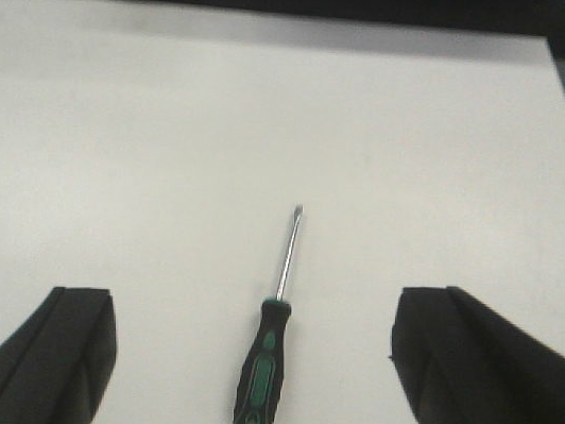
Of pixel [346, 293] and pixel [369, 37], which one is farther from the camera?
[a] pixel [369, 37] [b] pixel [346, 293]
a
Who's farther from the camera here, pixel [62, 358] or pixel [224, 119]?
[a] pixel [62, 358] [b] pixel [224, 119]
b
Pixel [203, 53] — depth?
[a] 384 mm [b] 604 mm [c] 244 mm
b
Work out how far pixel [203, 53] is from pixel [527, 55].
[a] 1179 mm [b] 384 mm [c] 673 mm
b
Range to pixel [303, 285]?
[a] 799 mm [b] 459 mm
b
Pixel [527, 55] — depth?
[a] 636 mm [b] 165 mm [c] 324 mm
a
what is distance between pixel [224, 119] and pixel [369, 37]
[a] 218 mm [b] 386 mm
a
